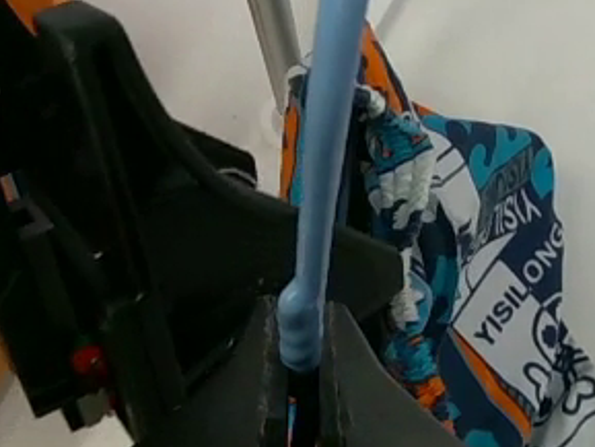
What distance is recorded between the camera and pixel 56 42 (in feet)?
0.441

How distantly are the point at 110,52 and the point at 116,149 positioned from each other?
0.057ft

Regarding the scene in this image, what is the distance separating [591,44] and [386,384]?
549 mm

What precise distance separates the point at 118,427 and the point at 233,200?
39.7cm

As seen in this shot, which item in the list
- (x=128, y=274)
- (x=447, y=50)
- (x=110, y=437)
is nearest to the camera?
(x=128, y=274)

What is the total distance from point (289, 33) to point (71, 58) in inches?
13.63

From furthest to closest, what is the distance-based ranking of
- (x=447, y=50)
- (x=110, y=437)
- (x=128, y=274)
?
(x=447, y=50) → (x=110, y=437) → (x=128, y=274)

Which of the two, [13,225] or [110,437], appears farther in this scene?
[110,437]

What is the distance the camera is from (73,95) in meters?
0.138

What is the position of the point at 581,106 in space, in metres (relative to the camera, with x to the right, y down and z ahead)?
(0.202, -0.083, 0.567)

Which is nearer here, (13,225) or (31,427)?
(13,225)

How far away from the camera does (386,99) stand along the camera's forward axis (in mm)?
246

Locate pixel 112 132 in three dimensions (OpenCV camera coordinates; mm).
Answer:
(-33, -16, 144)

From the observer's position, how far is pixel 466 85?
1.929 feet

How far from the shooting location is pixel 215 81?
24.69 inches

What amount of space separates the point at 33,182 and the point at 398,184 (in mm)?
114

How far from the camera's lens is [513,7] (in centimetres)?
60.9

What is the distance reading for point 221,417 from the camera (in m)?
0.090

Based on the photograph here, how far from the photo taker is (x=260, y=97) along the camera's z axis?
0.615 meters

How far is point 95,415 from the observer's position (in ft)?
0.608

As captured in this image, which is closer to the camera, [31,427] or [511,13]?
[31,427]

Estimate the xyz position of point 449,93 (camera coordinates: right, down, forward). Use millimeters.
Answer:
(112, -95, 588)

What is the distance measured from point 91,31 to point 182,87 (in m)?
0.503
